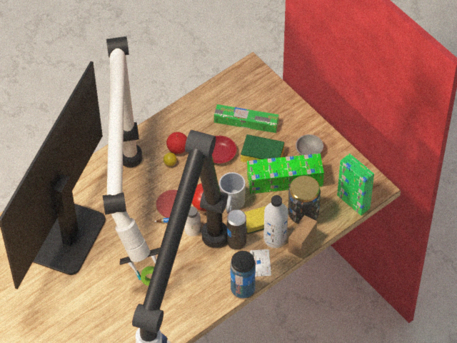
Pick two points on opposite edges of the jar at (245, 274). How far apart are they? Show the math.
Actual size ≈ 6.5 cm
Endpoints: (230, 274), (255, 274)
Apparent size = 255 - 230 = 25 px
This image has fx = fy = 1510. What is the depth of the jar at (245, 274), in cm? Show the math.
Depth = focal length · actual size / apparent size = 1510 · 6.5 / 25 = 392.6 cm
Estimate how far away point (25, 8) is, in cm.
599.3
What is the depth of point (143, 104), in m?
5.714
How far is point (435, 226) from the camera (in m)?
5.390
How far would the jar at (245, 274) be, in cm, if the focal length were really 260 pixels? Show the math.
Depth = focal length · actual size / apparent size = 260 · 6.5 / 25 = 67.6 cm
